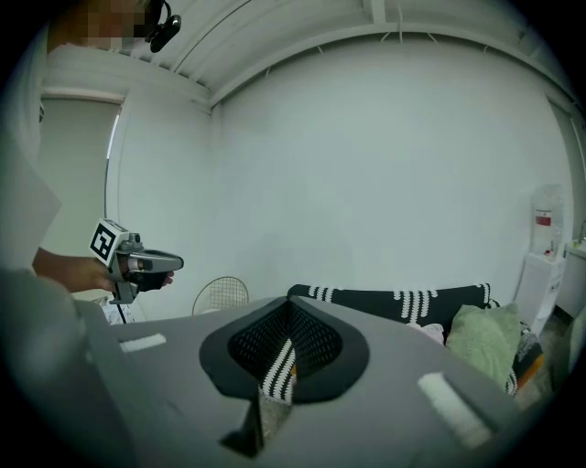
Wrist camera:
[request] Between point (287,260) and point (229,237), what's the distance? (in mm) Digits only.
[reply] 733
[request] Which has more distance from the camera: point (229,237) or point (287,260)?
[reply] point (229,237)
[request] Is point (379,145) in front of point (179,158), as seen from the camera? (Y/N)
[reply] Y
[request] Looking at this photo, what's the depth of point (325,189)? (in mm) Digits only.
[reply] 948
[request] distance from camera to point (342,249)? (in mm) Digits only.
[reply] 947
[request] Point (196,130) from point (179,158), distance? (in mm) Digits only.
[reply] 452
